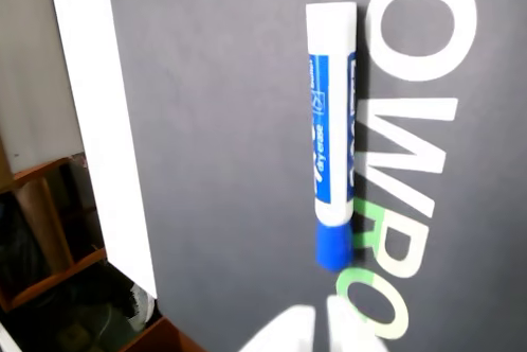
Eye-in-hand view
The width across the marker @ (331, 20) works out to 1.6cm.
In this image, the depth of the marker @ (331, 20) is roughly 13.1cm.
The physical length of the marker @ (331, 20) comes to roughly 11.4cm.
